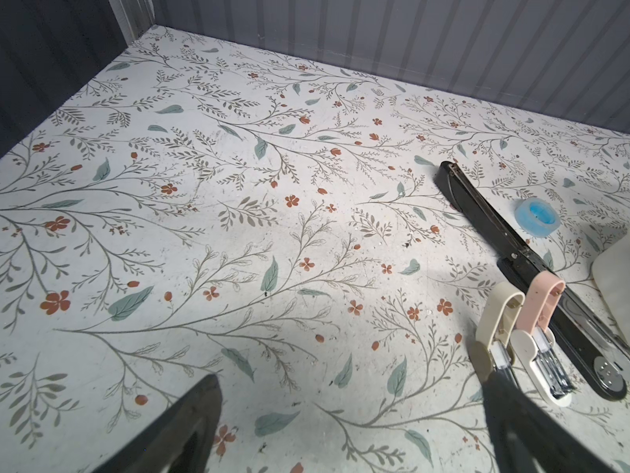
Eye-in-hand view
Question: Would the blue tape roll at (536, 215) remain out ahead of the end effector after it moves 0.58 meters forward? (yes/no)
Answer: no

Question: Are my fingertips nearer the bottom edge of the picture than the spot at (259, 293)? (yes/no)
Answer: yes

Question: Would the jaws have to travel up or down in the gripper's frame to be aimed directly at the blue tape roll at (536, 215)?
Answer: down

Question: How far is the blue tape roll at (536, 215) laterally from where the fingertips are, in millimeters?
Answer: right: 264 millimeters

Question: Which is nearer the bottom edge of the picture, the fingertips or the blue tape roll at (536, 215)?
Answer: the fingertips

